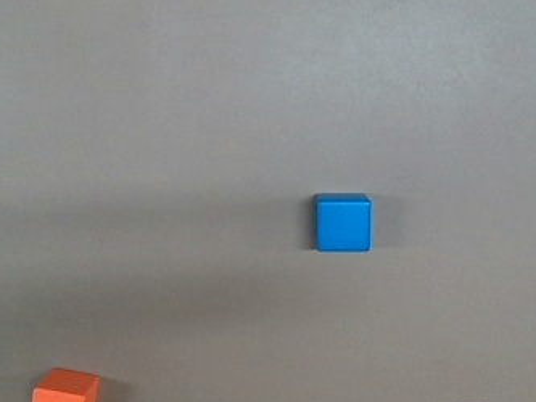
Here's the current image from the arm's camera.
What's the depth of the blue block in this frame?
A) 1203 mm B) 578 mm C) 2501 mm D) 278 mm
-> B
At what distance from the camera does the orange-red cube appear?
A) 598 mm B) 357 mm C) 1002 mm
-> A
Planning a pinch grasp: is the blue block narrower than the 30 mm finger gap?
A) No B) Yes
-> A
